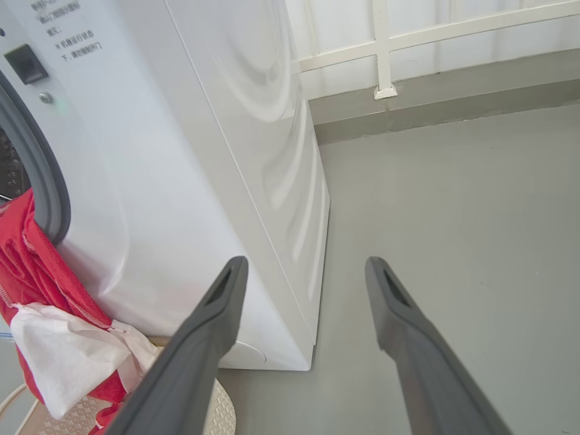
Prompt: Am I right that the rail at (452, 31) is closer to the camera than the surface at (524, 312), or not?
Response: No

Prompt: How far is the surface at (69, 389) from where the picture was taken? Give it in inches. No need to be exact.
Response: About 13 in

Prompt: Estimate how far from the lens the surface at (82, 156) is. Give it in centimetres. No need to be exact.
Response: About 24 cm

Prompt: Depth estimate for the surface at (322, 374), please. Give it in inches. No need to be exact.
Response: About 17 in

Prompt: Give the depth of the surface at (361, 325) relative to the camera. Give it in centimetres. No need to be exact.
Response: About 48 cm

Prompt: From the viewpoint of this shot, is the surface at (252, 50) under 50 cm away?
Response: Yes

